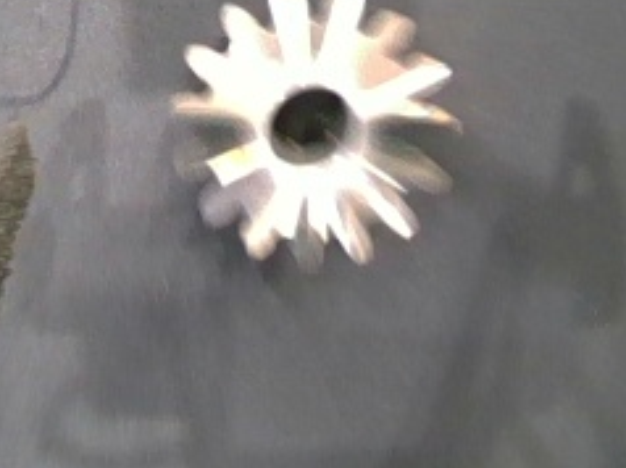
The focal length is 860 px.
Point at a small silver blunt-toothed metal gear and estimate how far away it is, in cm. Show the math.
Location: (316, 82)
Endpoints: (315, 17), (315, 266)
Apparent size = 266 - 17 = 249 px
Physical size ~ 4.5 cm
Distance from the camera = focal length * physical size / apparent size = 860 * 4.5 / 249 = 15.5 cm
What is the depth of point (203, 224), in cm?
18.6
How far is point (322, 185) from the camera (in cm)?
15.3
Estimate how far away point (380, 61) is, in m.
0.147
